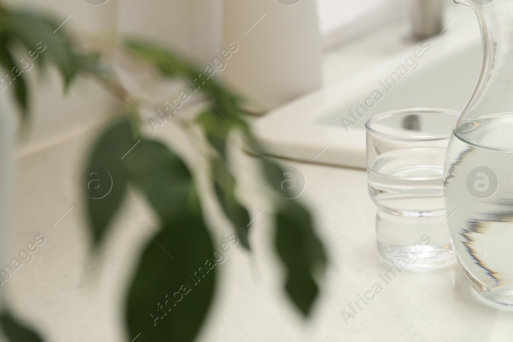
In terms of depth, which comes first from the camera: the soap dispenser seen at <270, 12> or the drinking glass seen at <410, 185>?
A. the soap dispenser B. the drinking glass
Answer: B
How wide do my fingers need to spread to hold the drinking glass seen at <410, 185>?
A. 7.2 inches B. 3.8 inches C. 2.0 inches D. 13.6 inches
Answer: C
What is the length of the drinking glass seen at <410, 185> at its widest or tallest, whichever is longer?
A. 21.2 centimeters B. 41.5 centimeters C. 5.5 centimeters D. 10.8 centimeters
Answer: D
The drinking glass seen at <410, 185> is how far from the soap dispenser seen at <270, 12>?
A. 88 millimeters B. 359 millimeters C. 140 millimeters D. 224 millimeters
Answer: B
